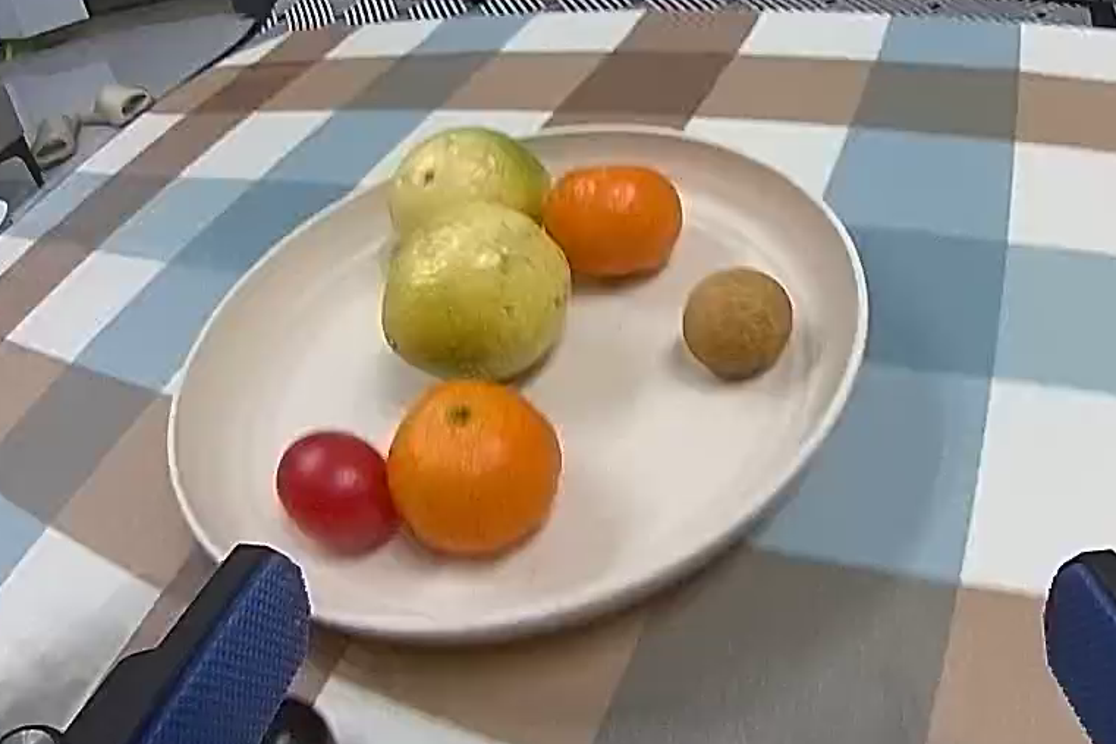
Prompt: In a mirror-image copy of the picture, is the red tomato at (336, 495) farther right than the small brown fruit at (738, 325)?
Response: yes

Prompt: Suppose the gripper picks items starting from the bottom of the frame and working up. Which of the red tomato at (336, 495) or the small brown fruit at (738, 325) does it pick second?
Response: the small brown fruit

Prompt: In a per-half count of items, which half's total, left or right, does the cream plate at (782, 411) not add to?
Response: left

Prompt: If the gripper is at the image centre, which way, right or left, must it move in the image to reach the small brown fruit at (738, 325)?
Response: right

